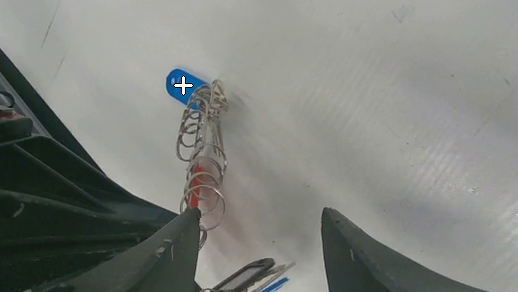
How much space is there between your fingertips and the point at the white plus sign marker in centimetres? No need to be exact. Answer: 17cm
